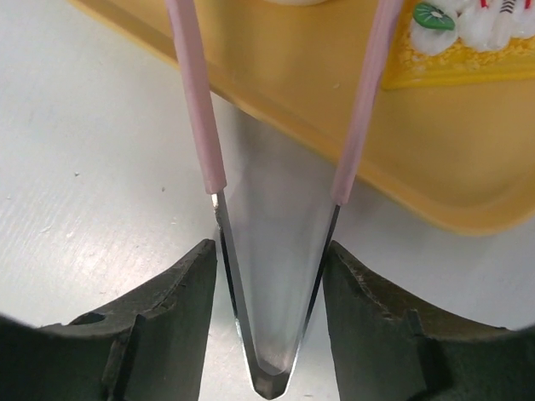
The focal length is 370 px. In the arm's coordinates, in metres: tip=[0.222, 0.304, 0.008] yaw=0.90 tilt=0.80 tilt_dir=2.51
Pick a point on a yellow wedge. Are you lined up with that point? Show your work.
Yellow wedge: pixel (505, 34)
Where the gripper would land, going straight down: (269, 244)
Error right in the picture ≈ 0.070 m
Error up in the picture ≈ 0.071 m
Picture right, in the arm's axes = (cos(yaw), sin(yaw)) = (cos(0.90), sin(0.90)) = (0.622, 0.783)
Picture up, in the arm's axes = (-sin(yaw), cos(yaw)) = (-0.783, 0.622)
Move = error right × picture right + error up × picture up = 0.070 × (0.622, 0.783) + 0.071 × (-0.783, 0.622) = (-0.012, 0.099) m
Target = tip + move = (0.222, 0.304) + (-0.012, 0.099) = (0.210, 0.403) m
Distance to move = √((-0.012)² + 0.099²) = 0.100 m
Lined up (within 0.02 m)? 0.100 ≥ 0.02, so no
